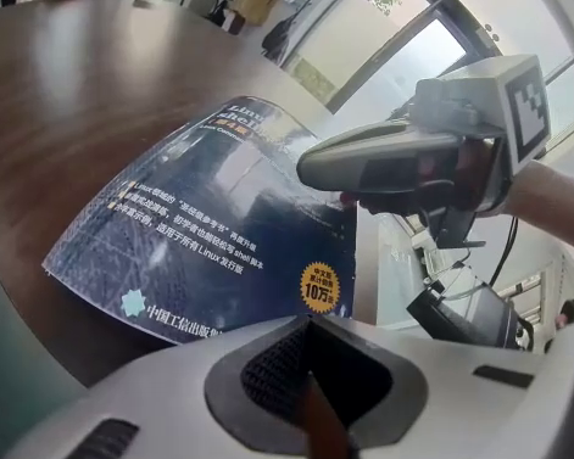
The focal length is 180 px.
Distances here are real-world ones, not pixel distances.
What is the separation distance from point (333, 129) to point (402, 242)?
274.1cm

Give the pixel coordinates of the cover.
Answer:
[217, 216]

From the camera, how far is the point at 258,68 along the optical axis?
416mm

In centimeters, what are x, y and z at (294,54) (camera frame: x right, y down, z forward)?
(4.0, -252.7, 202.3)

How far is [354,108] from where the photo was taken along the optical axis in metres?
2.198

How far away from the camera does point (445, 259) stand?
2.185 m

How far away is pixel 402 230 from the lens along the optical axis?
2.830 metres

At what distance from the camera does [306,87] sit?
7.526 ft

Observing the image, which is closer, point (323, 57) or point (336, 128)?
point (336, 128)

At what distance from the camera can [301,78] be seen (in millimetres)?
2236

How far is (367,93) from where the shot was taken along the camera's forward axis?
1992mm

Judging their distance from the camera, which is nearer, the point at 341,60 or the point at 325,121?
the point at 325,121

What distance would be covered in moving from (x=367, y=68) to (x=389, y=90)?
1.367 ft

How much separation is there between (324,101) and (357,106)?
0.495 metres

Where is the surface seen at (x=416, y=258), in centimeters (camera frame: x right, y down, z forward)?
(214.9, 51.2, 263.2)

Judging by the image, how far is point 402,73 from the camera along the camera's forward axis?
5.379 feet

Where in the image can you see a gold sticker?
[322, 289]

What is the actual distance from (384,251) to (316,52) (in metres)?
2.884
